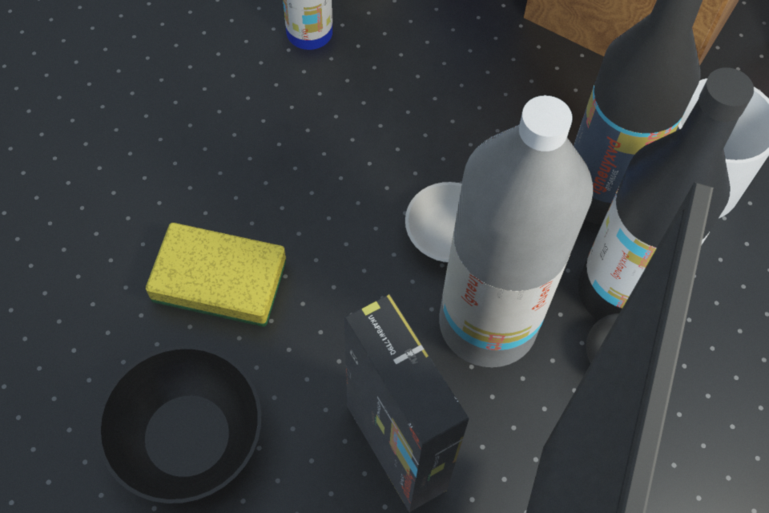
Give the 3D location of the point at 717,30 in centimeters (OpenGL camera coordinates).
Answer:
(32.8, 22.2, -97.9)

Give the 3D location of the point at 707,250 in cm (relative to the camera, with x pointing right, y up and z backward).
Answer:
(29.8, 0.6, -91.6)

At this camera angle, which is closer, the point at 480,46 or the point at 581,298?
the point at 581,298

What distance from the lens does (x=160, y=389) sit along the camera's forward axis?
0.831 meters

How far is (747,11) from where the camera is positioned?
1.048m

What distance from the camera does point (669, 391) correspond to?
367mm

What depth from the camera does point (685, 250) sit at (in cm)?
39.4

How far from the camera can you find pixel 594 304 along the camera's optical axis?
866 millimetres

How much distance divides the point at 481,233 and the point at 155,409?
1.099 feet

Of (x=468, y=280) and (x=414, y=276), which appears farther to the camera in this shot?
(x=414, y=276)

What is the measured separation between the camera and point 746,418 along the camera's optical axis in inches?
33.20

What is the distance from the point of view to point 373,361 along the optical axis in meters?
0.657

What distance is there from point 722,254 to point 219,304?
45.9cm

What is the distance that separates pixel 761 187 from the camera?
0.949 metres

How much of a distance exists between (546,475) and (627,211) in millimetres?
212

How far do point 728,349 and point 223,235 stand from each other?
0.457 m

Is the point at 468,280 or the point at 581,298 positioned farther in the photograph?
the point at 581,298
